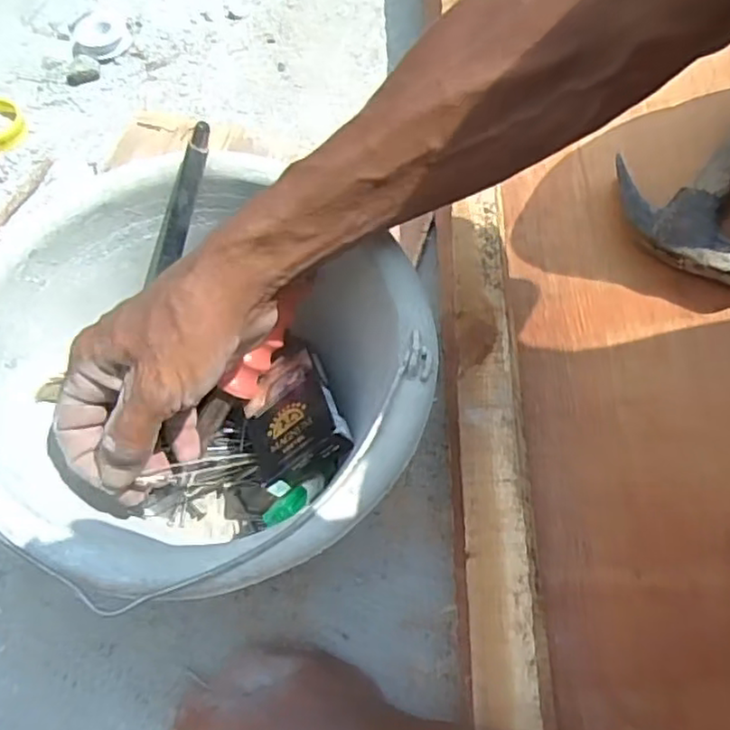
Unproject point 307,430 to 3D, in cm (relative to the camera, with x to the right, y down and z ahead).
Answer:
(-3.6, 4.1, 41.1)

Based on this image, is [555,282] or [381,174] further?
[555,282]

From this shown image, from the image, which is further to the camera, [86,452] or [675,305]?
[675,305]

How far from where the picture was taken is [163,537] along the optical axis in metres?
0.463

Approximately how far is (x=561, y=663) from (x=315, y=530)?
20.8cm

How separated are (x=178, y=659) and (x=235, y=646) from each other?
40 mm

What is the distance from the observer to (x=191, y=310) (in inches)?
12.85

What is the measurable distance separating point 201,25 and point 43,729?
2.163ft

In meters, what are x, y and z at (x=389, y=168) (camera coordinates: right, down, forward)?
(0.012, -0.093, 0.312)

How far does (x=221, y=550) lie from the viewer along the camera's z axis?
1.004 feet

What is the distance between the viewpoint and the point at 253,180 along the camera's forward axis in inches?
15.95

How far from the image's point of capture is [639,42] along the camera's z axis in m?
0.286

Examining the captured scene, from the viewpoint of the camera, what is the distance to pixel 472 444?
1.374 feet

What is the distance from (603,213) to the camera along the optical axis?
1.636ft

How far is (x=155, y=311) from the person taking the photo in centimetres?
32.6

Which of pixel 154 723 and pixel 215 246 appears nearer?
pixel 215 246

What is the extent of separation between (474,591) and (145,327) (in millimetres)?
238

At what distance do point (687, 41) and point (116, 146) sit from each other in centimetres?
49.9

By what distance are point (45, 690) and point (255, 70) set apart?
0.574 meters

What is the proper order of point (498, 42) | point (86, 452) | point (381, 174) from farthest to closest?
1. point (86, 452)
2. point (381, 174)
3. point (498, 42)

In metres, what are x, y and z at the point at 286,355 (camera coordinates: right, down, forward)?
(-0.054, -0.007, 0.452)

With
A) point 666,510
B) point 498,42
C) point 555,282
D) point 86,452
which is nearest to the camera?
point 498,42

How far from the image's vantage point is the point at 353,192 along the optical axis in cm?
32.1
